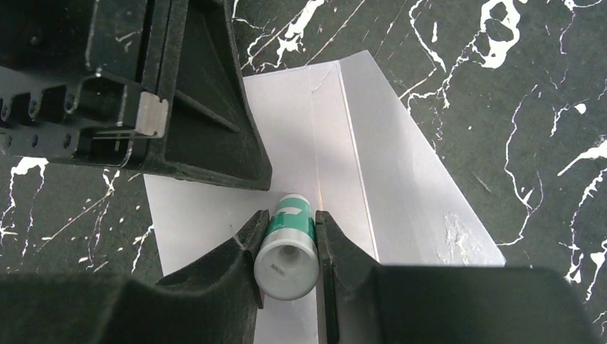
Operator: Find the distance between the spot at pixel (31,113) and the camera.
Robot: 8.3 centimeters
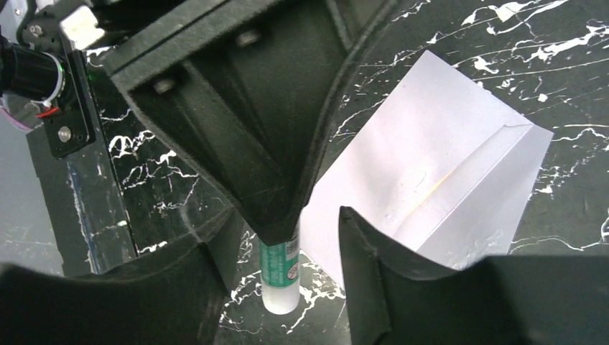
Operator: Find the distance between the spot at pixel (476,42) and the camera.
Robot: 27.0 centimeters
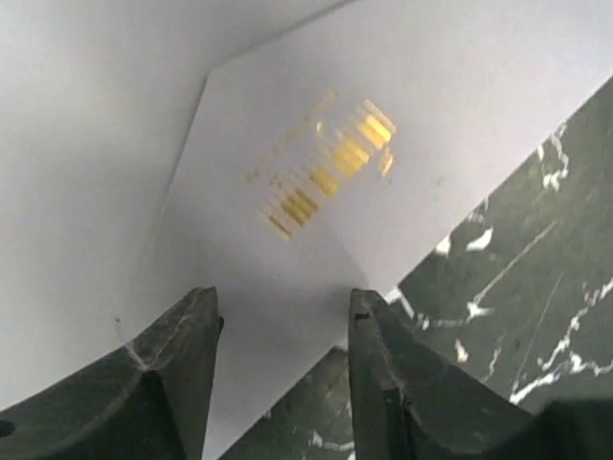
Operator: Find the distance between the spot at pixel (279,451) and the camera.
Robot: 16.5 centimeters
